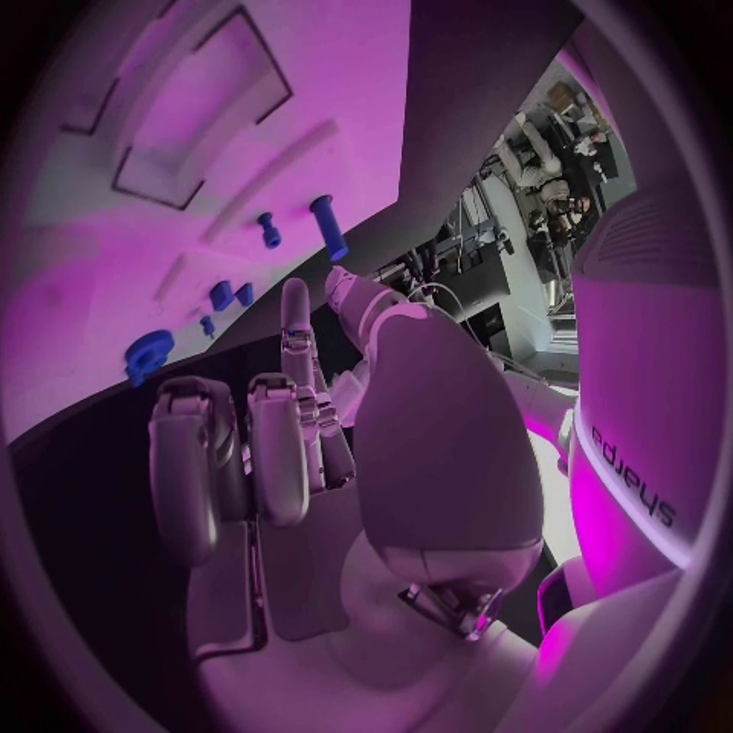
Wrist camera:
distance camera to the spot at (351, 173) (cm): 14.2
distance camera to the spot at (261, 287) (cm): 24.5
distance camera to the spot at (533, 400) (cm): 33.7
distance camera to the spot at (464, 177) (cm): 25.0
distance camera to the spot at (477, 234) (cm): 119.6
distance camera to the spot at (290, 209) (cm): 13.9
